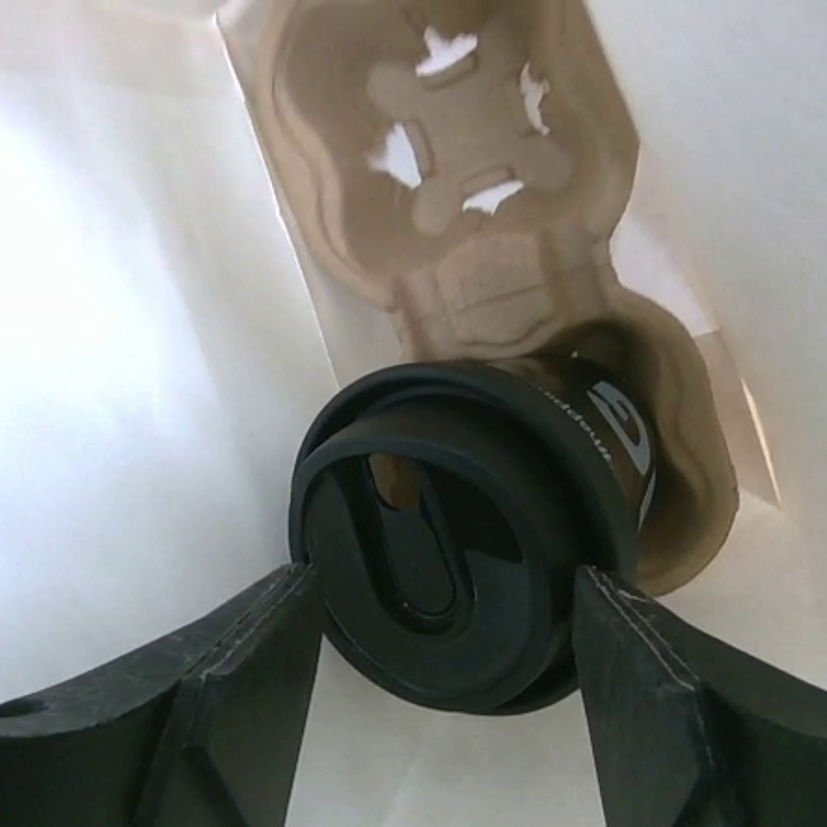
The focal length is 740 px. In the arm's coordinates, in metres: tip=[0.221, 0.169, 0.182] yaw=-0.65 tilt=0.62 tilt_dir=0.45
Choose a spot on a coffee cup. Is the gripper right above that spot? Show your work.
Coffee cup: at (414, 464)
Going straight down, the gripper lands at: (432, 536)
Offset right in the picture ≈ -0.004 m
Offset up in the picture ≈ 0.017 m
Picture right, in the arm's axes = (cos(yaw), sin(yaw)) = (cos(-0.65), sin(-0.65)) = (0.796, -0.605)
Picture up, in the arm's axes = (-sin(yaw), cos(yaw)) = (0.605, 0.796)
Move = offset right × picture right + offset up × picture up = -0.004 × (0.796, -0.605) + 0.017 × (0.605, 0.796) = (0.007, 0.016) m
Goal = tip + move = (0.221, 0.169) + (0.007, 0.016) = (0.228, 0.185) m
Distance to move = √(0.007² + 0.016²) = 0.017 m
Lined up (within 0.02 m)? 0.017 < 0.02, so yes
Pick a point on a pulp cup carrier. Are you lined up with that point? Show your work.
Pulp cup carrier: at (451, 110)
Going straight down, the gripper lands at: (432, 536)
Offset right in the picture ≈ 0.031 m
Offset up in the picture ≈ 0.089 m
Picture right, in the arm's axes = (cos(yaw), sin(yaw)) = (cos(-0.65), sin(-0.65)) = (0.796, -0.605)
Picture up, in the arm's axes = (-sin(yaw), cos(yaw)) = (0.605, 0.796)
Move = offset right × picture right + offset up × picture up = 0.031 × (0.796, -0.605) + 0.089 × (0.605, 0.796) = (0.079, 0.052) m
Goal = tip + move = (0.221, 0.169) + (0.079, 0.052) = (0.300, 0.221) m
Distance to move = √(0.079² + 0.052²) = 0.095 m
Lined up (within 0.02 m)? 0.095 ≥ 0.02, so no
